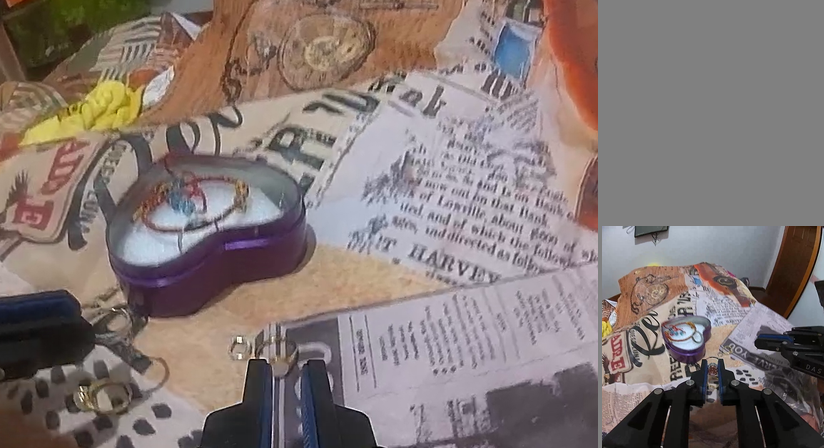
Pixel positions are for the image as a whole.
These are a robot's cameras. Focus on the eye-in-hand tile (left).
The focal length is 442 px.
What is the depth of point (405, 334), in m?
0.19
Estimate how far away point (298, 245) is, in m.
0.22
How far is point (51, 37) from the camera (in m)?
1.33
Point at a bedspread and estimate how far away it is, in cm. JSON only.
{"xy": [507, 224], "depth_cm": 21.5}
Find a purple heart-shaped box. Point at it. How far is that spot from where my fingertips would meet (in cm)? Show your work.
Where the fingertips would meet: at (281, 388), depth: about 12.9 cm
Purple heart-shaped box: at (214, 252), depth: about 20.0 cm
Forward = object depth - fingertip depth = 20.0 - 12.9 = 7.1 cm
Right of the fingertips: about -3.0 cm
Down from the fingertips: about -4.3 cm
Straight-line distance = sqrt(forward^2 + right^2 + down^2) = sqrt(7.1^2 + (-3.0)^2 + (-4.3)^2) = 8.8 cm
